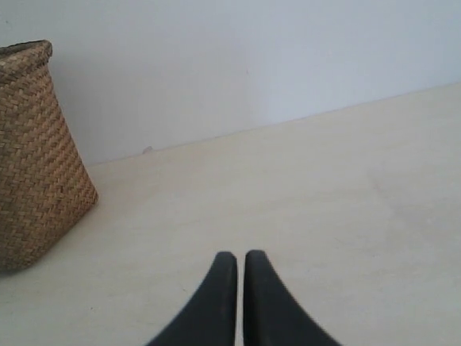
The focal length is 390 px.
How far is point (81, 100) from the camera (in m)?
0.673
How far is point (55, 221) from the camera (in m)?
0.510
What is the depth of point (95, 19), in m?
0.604
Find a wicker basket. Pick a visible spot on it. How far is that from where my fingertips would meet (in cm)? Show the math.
Where the fingertips would meet: at (239, 277), depth: about 12.0 cm
Wicker basket: at (29, 159), depth: about 47.2 cm
Forward = object depth - fingertip depth = 47.2 - 12.0 = 35.2 cm
Right of the fingertips: about -25.3 cm
Down from the fingertips: about -5.0 cm
Distance = sqrt(forward^2 + right^2 + down^2) = sqrt(35.2^2 + (-25.3)^2 + (-5.0)^2) = 43.6 cm
